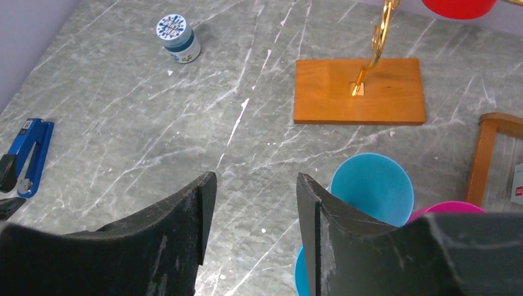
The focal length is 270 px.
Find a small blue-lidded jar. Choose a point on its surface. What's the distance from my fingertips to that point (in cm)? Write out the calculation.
Where the fingertips would meet: pixel (255, 180), depth ≈ 14.9 cm
Small blue-lidded jar: pixel (175, 33), depth ≈ 48.4 cm
Forward = object depth - fingertip depth = 48.4 - 14.9 = 33.5 cm
Right of the fingertips ≈ -15.9 cm
Down from the fingertips ≈ -22.4 cm
Total distance = √(forward² + right² + down²) = √(33.5² + (-15.9)² + (-22.4)²) = 43.3 cm
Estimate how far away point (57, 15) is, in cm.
63.0
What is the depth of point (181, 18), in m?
0.49
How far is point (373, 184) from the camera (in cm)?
32.1
